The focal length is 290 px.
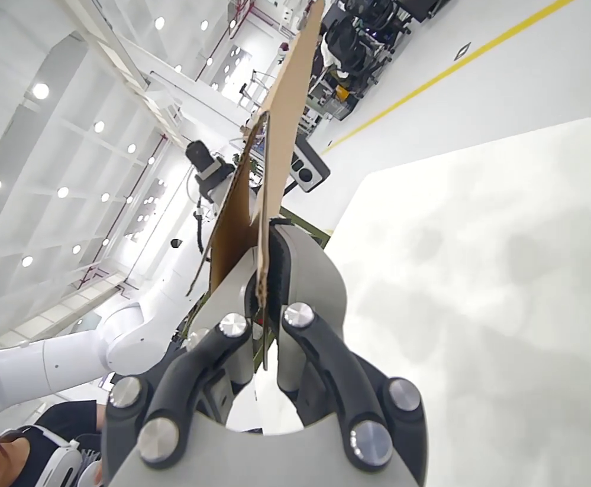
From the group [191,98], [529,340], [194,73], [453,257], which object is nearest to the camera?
[529,340]

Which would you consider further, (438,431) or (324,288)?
(438,431)

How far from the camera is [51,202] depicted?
424.7 cm

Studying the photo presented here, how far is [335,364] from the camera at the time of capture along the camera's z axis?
2.80 inches

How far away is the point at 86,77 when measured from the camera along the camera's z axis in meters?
3.816

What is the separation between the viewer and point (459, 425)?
0.245 meters

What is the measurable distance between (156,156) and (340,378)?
727.9 cm

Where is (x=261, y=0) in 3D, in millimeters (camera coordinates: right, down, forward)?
(-779, -5413, 6132)

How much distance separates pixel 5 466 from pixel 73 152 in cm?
507.5

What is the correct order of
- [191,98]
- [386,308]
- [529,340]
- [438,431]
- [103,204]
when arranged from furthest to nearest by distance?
[103,204]
[191,98]
[386,308]
[438,431]
[529,340]

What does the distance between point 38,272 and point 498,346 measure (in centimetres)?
667.9

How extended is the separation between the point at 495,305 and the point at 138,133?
6.814 metres

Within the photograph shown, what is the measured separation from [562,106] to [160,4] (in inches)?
215.34

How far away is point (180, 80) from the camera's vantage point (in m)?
4.647

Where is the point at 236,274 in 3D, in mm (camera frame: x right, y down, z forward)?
(-23, 12, 104)

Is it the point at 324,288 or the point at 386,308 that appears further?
the point at 386,308

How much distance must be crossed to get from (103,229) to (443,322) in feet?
24.154

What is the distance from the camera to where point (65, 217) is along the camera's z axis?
4.718 metres

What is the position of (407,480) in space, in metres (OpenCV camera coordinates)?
(0.022, 0.046, 0.054)

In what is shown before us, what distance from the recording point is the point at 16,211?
3.666 metres

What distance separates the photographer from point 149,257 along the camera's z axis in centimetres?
626.3

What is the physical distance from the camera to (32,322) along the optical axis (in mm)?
4766
